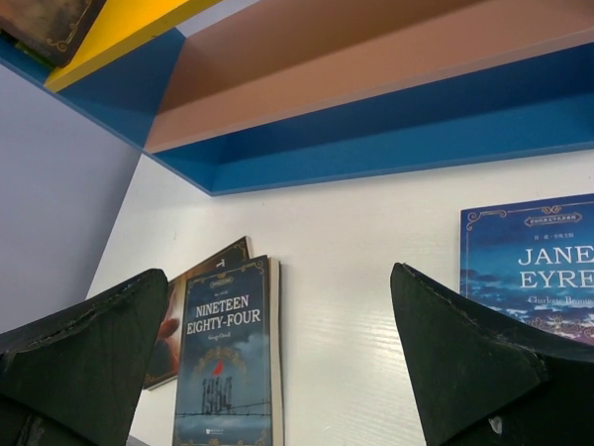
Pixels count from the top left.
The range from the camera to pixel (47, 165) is 69.5 cm.
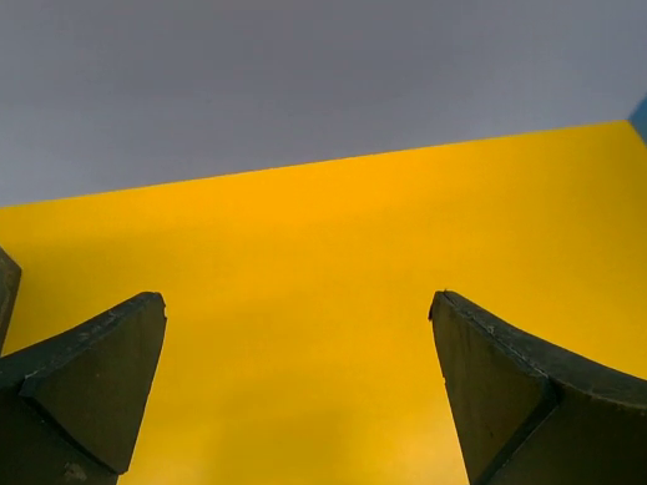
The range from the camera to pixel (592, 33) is 45.8 cm.
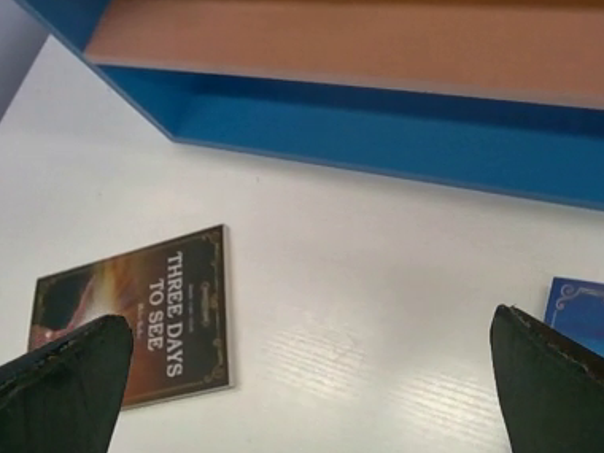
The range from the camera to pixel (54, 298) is 59.3 cm.
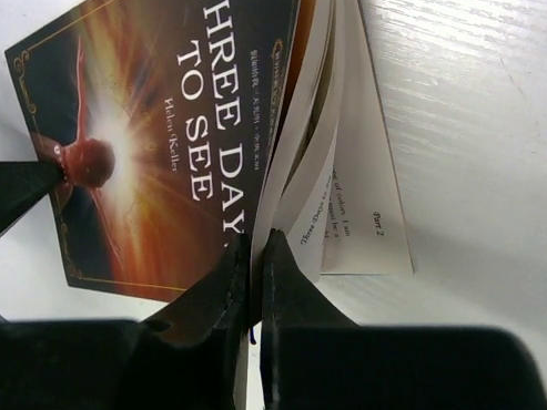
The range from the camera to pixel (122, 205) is 21.8 cm.
